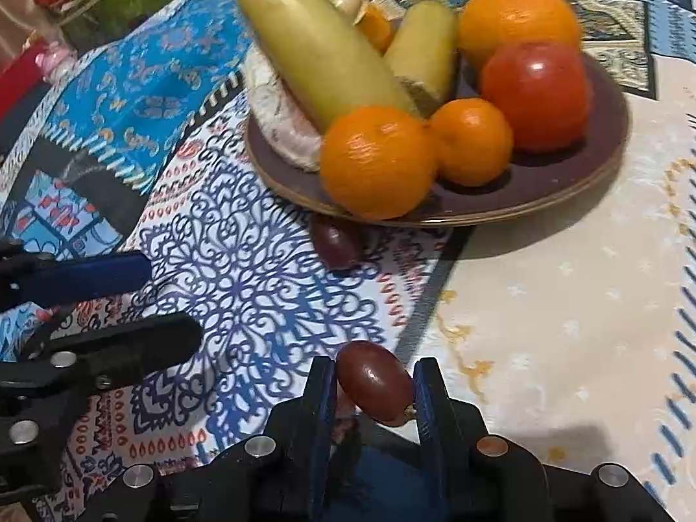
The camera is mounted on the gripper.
Does moving the red tomato at (538, 82) a short way to the right in the image take it farther from the orange at (376, 153)? -> yes
If this image were mirrored top-to-bottom, would the orange at (376, 153) then be to the right or left of the red tomato at (538, 82)? -> left
After the wrist spins the camera 180 degrees about its viewing axis, where does the patchwork cloth at (693, 323) appear, right or left? -> left
